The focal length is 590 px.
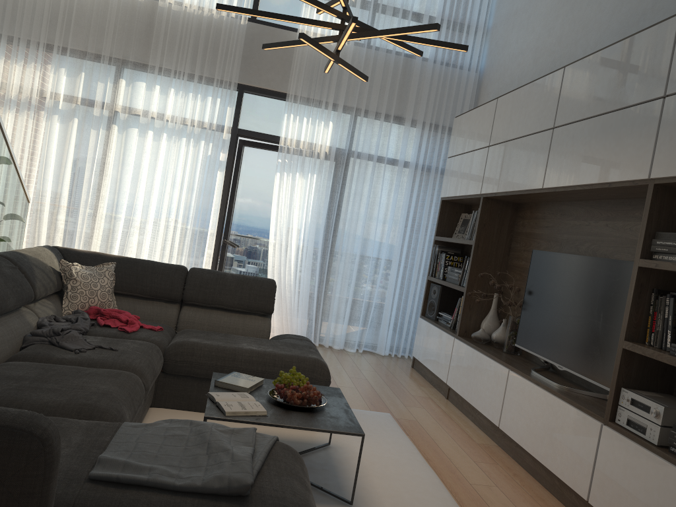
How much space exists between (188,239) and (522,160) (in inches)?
126

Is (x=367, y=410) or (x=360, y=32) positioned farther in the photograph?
(x=367, y=410)

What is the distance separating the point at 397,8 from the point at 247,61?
1.59m

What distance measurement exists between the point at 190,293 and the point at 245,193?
90.4 inches

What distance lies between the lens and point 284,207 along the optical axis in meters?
5.77

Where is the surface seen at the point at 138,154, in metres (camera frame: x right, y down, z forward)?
(-1.89, -0.94, 5.56)

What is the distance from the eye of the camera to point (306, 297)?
19.1 feet

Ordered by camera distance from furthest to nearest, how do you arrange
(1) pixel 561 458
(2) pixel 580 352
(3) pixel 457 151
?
1. (3) pixel 457 151
2. (2) pixel 580 352
3. (1) pixel 561 458

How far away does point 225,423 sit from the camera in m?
3.35

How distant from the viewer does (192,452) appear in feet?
6.04

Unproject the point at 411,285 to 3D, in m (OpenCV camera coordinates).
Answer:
(0.77, 0.33, 6.09)

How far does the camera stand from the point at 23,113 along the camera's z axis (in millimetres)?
5357

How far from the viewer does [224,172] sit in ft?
18.7

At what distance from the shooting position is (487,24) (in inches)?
237

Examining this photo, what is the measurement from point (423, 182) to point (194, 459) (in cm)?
464

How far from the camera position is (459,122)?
5499 mm

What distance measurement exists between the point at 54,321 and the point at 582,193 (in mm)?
3164

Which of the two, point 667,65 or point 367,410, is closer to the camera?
point 667,65

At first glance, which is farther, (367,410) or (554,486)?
(367,410)

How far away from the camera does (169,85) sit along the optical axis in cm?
556

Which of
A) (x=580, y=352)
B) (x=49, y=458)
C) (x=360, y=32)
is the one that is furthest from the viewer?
(x=580, y=352)

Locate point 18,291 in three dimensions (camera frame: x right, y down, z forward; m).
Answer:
(-1.65, 0.20, 3.03)

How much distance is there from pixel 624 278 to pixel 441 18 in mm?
3904
